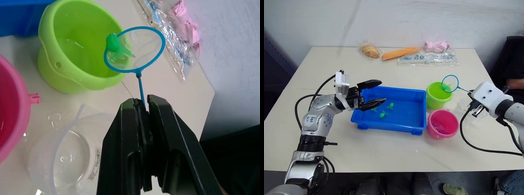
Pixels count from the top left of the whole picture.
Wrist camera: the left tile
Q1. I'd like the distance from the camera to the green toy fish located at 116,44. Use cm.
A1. Its depth is about 18.6 centimeters.

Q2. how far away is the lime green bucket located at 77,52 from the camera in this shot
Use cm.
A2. Roughly 25.4 centimeters.

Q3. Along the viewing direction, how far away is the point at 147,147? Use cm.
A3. Estimated at 6.2 centimeters.

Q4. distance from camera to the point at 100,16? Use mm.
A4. It's 212 millimeters away.

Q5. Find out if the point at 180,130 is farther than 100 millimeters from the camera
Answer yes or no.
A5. No.

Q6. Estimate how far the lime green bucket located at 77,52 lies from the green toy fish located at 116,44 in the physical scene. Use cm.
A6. I'd say 9.6 centimeters.

